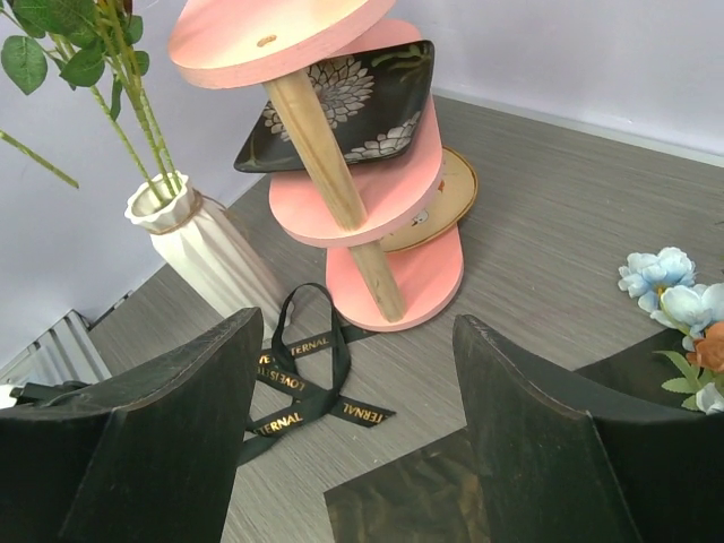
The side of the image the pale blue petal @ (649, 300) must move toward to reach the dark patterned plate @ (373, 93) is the left.
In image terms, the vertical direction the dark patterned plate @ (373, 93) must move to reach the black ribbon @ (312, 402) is down.
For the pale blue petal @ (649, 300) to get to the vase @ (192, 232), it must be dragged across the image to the left.
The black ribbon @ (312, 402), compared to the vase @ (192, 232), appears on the right side in the image.
